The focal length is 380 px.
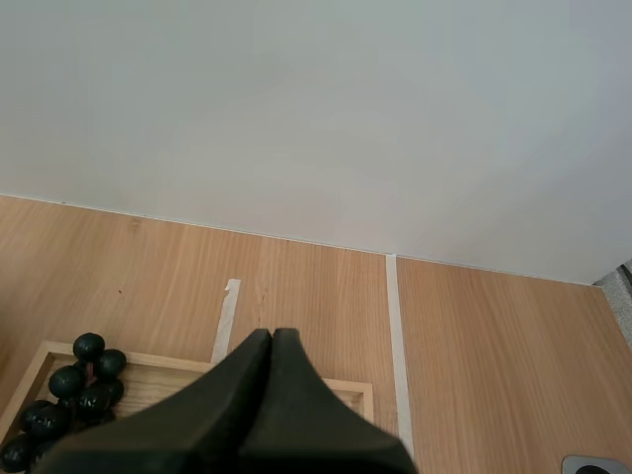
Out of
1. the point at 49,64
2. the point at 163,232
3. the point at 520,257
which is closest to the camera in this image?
the point at 49,64

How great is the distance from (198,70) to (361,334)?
265 mm

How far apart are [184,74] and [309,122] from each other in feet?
0.318

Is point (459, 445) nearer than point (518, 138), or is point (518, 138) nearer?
point (518, 138)

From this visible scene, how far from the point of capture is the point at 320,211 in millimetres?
383

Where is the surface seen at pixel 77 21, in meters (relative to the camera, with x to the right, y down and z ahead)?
(-0.155, -0.142, 0.245)

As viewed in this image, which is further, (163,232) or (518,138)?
(163,232)

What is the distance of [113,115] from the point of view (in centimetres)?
30.2

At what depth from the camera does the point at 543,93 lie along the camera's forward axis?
0.879ft

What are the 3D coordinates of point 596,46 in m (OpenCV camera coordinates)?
(0.177, -0.124, 0.241)

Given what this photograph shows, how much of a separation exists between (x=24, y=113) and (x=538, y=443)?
1.699 feet

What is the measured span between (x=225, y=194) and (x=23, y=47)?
0.590 feet

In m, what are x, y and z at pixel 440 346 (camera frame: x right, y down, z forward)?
(0.121, 0.104, 0.377)

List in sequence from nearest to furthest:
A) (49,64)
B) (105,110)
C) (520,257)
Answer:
(49,64), (105,110), (520,257)

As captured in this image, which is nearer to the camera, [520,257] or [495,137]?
[495,137]

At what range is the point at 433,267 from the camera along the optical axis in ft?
1.425

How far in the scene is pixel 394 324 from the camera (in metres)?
0.383

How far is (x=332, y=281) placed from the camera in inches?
15.69

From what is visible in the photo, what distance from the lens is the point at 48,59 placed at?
0.875 ft

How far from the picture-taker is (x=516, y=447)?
0.331 m

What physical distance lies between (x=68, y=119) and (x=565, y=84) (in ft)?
1.235

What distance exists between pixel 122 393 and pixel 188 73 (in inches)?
9.38

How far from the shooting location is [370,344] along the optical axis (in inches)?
14.35
